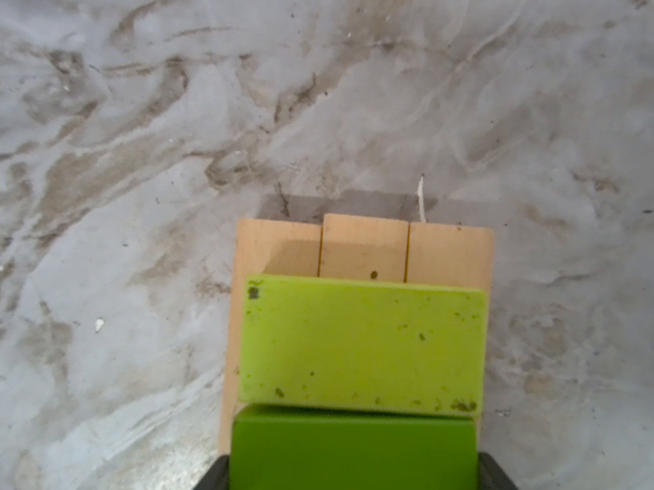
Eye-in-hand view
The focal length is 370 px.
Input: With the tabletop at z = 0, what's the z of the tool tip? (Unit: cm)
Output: about 2.4 cm
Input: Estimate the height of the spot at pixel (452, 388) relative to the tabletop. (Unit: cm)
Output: about 3.0 cm
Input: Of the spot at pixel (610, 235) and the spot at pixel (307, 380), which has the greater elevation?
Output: the spot at pixel (307, 380)
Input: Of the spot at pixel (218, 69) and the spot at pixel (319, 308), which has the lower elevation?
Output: the spot at pixel (218, 69)
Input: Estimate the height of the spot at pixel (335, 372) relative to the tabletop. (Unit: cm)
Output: about 3.0 cm
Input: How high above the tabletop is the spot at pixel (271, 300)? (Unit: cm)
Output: about 3.0 cm
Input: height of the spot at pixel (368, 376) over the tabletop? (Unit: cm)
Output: about 3.0 cm
